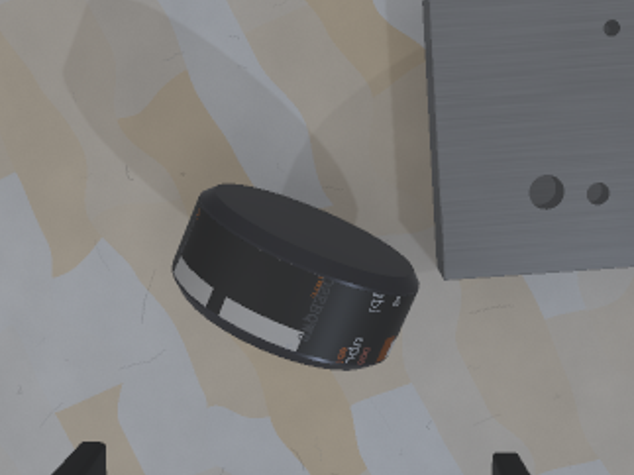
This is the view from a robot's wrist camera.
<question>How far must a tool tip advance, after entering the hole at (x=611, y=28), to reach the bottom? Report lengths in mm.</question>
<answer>11</answer>
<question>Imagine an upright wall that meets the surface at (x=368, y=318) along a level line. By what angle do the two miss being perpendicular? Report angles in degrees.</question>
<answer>37</answer>
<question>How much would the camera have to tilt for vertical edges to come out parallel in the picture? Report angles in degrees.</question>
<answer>78</answer>
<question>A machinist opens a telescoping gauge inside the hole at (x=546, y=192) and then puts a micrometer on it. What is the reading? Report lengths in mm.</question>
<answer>14</answer>
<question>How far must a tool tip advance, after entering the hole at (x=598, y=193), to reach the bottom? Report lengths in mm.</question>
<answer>8</answer>
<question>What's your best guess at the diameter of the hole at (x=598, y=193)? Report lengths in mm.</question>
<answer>9</answer>
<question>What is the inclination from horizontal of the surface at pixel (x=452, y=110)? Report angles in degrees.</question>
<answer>0</answer>
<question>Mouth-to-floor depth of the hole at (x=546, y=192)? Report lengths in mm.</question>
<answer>11</answer>
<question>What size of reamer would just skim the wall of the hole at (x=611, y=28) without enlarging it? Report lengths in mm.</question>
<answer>6</answer>
